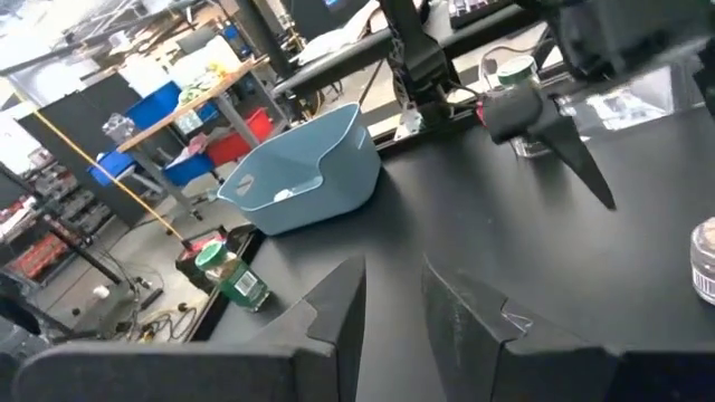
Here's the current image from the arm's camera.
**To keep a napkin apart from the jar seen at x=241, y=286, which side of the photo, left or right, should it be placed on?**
right

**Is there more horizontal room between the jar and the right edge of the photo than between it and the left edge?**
yes

